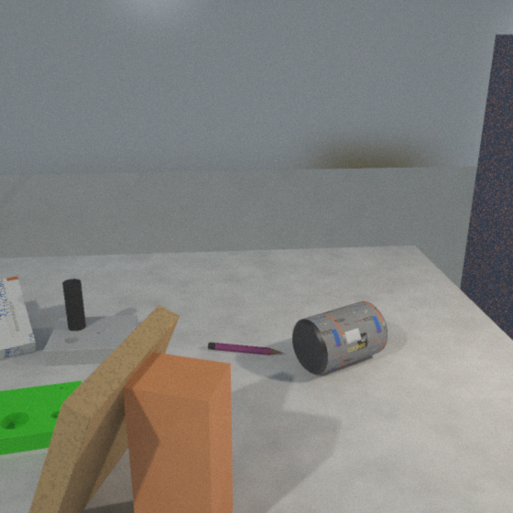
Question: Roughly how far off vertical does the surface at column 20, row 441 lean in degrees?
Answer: 1

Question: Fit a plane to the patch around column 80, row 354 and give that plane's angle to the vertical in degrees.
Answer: 0

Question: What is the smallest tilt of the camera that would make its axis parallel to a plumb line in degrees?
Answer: 69

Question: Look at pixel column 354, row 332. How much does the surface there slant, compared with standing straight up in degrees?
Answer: 34

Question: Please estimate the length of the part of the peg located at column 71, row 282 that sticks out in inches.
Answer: 2.8

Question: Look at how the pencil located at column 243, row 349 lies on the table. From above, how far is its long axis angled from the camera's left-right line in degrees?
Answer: 10

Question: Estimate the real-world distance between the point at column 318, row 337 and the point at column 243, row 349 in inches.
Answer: 5.0

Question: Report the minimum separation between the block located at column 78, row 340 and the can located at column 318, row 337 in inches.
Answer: 8.5

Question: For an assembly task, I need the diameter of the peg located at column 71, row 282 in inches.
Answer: 1.0

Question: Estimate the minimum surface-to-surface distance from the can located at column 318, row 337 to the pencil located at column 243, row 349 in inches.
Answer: 0.9

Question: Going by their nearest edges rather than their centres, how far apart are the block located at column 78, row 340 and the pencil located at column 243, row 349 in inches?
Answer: 4.0

